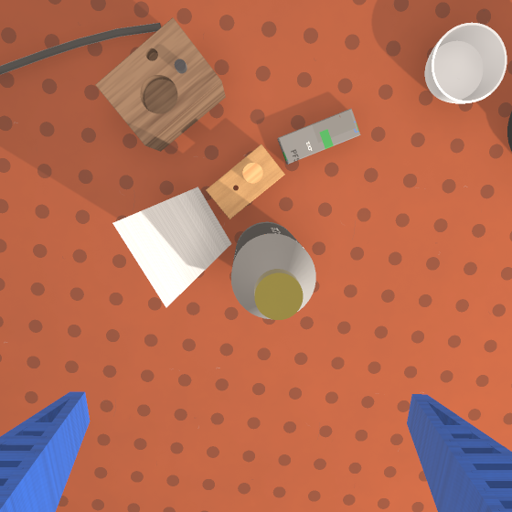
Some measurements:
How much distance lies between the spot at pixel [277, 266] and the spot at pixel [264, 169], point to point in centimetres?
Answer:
14.9 centimetres
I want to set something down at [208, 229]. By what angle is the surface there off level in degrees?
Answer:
74 degrees
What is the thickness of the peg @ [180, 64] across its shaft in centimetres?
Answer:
0.9 centimetres
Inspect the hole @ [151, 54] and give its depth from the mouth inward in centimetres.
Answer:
1.1 centimetres
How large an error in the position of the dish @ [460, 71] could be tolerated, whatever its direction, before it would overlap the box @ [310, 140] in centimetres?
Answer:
7.3 centimetres
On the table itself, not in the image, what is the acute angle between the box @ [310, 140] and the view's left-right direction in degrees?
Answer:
21 degrees
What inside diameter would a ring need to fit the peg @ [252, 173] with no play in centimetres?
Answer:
1.8 centimetres
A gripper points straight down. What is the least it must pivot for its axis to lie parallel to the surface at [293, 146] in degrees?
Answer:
90 degrees
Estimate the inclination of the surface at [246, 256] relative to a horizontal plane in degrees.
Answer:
62 degrees
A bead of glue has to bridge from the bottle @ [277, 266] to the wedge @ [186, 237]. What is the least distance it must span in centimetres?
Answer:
0.5 centimetres
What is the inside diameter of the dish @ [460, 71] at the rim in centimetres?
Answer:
6.3 centimetres
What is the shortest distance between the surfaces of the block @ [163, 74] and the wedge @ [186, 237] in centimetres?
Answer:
4.7 centimetres
